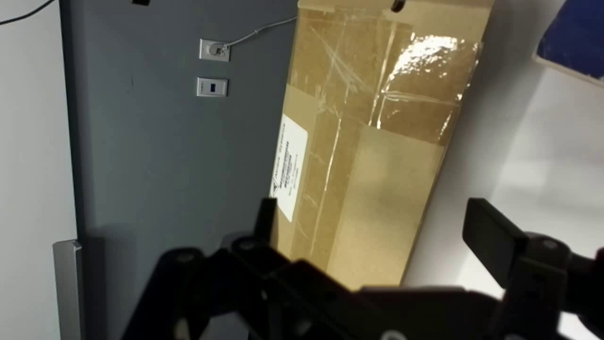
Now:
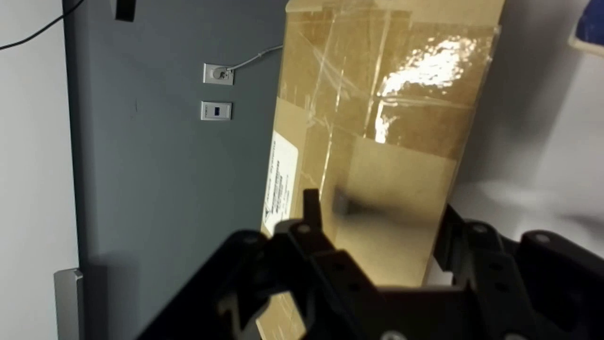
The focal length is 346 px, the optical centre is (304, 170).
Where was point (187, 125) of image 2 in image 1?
[183, 101]
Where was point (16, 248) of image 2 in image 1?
[15, 219]
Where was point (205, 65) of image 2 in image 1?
[202, 41]
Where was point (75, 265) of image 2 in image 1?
[74, 237]
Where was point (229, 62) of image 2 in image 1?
[225, 38]
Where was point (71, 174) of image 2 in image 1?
[68, 147]
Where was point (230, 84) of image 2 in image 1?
[226, 60]
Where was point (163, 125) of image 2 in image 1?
[159, 101]
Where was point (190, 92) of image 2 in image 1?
[186, 69]
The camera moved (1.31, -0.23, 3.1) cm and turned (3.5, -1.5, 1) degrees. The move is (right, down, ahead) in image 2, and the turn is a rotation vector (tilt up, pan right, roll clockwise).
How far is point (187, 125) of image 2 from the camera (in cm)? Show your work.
In image 1: (183, 101)
Lens distortion: small
Corrected for the turn = (183, 101) rotated by (-3.5, 1.5, -1) degrees = (193, 125)
Disparity in x = 193 − 187 = 6 px, too small to triangulate
Depth by eye ≈ 126.0 cm
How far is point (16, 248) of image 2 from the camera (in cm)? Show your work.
In image 1: (15, 219)
Lens distortion: small
Corrected for the turn = (15, 219) rotated by (-3.5, 1.5, -1) degrees = (28, 244)
Disparity in x = 28 − 16 = 12 px
Pixels from centre = 28 − 304 = -276 px
Depth = (focal length × move right − pixels from centre × move ahead) / disparity = (346 × 1.31 − (-276) × 3.1) / 12 = (453.26 − (-855.6)) / 12 = 1308.86 / 12 = 109.1 cm
